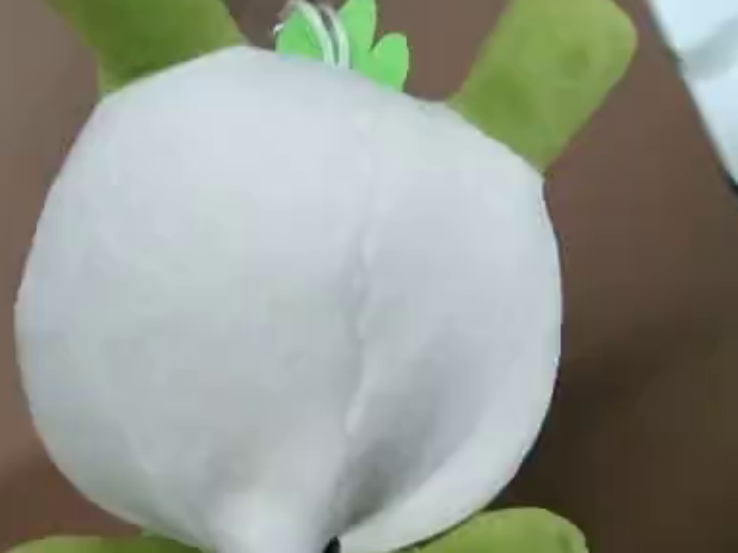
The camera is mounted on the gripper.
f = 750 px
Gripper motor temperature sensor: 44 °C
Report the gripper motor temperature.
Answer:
The gripper motor temperature is 44 °C.
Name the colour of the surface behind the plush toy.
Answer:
Brown.
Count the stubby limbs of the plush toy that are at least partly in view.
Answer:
Four stubby limbs are at least partly in view.
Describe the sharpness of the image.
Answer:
The image is soft and slightly blurry, with little fine detail.
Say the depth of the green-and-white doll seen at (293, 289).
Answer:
Around 4.7 inches
